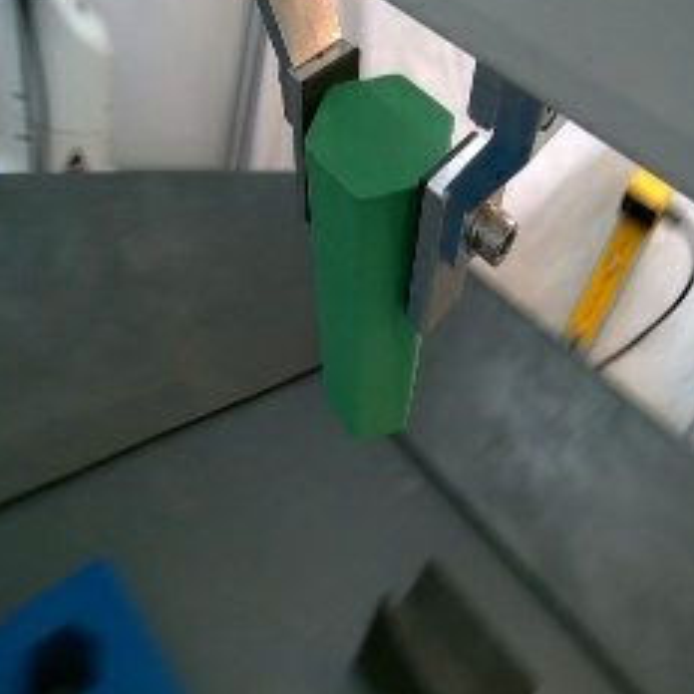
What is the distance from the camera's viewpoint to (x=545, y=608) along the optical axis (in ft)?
1.679

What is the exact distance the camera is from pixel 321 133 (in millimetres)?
124

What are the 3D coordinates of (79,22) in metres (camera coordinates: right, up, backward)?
(-0.291, 0.265, -0.500)

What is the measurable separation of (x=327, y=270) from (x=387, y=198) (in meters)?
0.034

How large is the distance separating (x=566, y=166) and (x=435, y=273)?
2.022 ft

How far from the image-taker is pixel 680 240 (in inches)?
23.36

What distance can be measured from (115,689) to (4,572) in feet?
0.463

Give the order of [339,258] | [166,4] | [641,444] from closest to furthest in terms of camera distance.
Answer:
[339,258] < [641,444] < [166,4]

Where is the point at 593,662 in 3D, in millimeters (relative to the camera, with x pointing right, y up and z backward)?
(255, -245, -484)

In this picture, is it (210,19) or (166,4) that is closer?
(166,4)

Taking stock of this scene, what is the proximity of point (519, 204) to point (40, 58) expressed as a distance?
0.620m

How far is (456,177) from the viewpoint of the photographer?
10.5 centimetres

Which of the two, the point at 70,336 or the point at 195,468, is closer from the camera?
the point at 70,336

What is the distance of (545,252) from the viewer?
0.681 metres

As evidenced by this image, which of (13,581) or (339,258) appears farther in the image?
(13,581)

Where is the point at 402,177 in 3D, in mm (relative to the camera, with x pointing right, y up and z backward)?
(14, 31, -116)

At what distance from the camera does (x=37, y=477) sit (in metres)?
0.398

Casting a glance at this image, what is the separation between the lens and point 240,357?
55.7 cm

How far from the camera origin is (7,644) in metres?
0.278

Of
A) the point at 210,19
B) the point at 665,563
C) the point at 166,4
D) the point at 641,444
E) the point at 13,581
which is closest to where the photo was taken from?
the point at 13,581

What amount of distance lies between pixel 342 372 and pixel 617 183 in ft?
1.942

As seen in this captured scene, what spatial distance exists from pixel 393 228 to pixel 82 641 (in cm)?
30.7

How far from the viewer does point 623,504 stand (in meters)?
0.523
